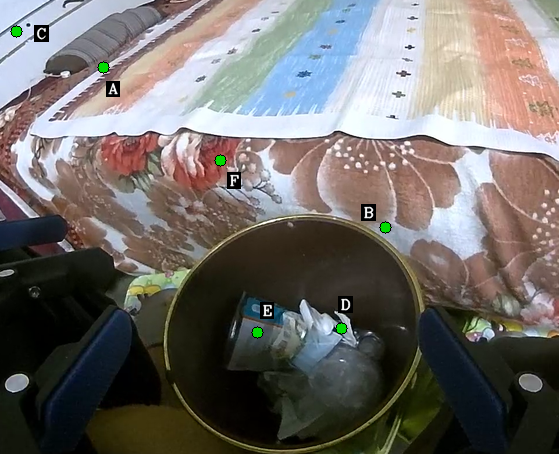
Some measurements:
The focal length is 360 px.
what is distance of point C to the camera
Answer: 832 mm.
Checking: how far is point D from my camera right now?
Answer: 455 mm.
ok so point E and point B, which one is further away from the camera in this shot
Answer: Point E.
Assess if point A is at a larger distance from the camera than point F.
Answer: Yes.
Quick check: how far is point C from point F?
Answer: 1088 mm.
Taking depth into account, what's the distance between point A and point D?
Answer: 838 mm.
